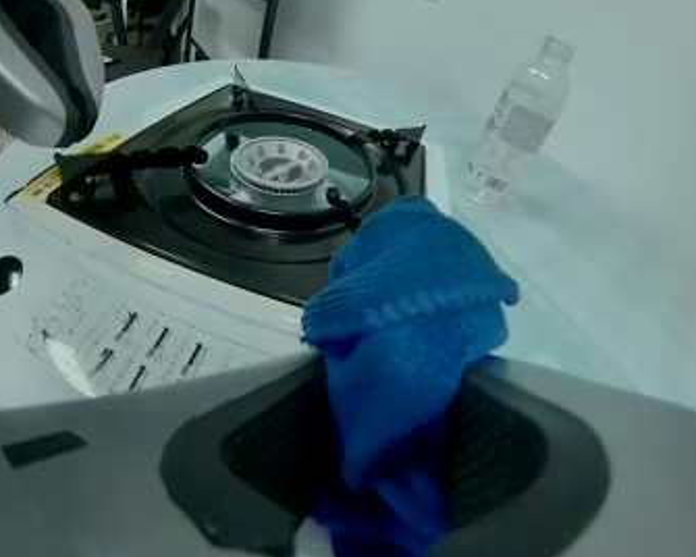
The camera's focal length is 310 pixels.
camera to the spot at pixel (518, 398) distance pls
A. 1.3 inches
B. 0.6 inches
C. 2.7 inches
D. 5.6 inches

C

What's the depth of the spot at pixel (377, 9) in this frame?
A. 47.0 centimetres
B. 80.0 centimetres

B

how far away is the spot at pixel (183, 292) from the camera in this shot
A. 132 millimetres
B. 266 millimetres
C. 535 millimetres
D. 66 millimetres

A

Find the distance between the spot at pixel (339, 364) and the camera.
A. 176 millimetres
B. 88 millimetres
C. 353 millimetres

B

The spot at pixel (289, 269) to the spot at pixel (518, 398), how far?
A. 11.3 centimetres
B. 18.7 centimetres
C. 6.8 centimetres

A

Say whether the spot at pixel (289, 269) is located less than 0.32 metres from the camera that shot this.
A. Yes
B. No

A

